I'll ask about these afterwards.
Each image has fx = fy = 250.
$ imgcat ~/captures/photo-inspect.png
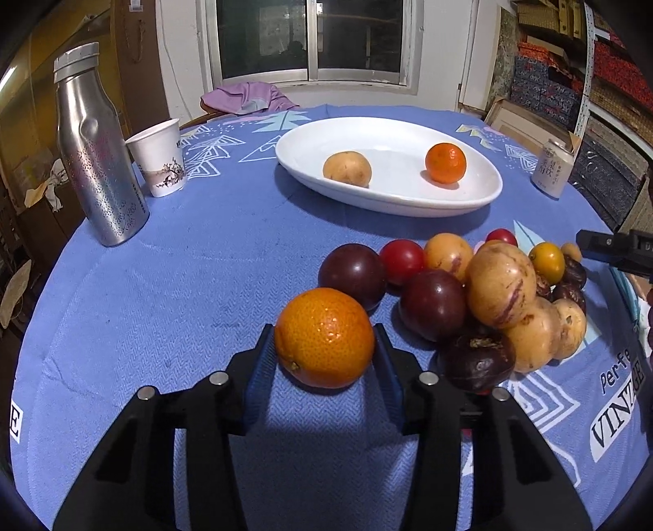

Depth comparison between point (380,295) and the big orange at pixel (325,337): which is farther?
point (380,295)
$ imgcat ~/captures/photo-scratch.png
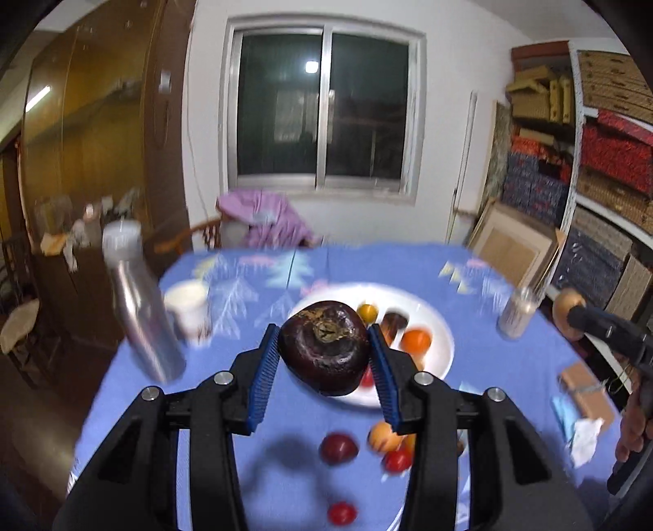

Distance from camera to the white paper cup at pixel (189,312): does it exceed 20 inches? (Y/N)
N
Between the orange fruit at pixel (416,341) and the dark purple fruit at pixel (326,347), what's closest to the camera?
the dark purple fruit
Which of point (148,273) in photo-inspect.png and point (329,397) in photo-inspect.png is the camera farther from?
point (148,273) in photo-inspect.png
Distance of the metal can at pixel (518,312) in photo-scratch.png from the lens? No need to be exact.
14 inches
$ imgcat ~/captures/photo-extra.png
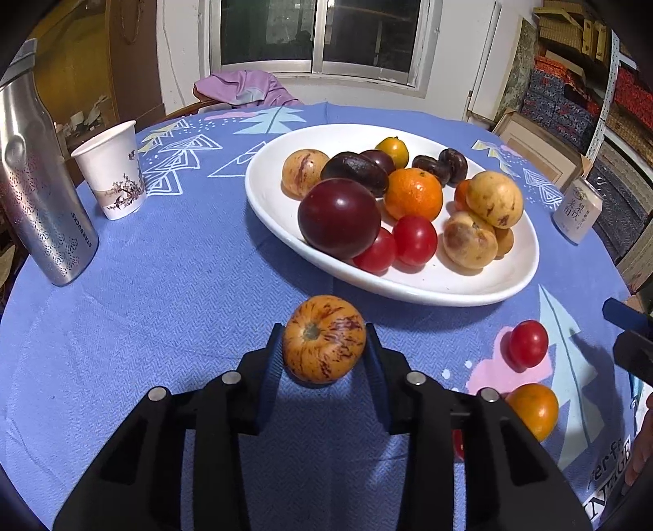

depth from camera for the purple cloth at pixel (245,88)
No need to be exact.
30 inches
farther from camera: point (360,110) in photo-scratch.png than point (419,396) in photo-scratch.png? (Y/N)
Y
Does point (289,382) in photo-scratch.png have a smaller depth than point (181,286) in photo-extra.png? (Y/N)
N
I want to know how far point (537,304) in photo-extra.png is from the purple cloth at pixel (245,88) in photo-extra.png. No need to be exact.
42 inches
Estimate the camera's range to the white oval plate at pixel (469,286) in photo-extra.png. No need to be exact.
6 inches
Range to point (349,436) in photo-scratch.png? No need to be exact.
9 inches
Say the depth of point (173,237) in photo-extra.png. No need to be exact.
7 inches
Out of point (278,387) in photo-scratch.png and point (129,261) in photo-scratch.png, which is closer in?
point (129,261) in photo-scratch.png
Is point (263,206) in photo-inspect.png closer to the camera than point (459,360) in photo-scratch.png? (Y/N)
Y
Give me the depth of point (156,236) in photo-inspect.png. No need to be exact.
8 inches
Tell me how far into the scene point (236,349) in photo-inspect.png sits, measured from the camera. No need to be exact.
5 inches
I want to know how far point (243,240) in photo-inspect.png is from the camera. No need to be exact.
8 inches
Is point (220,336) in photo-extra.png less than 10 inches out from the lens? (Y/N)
Y
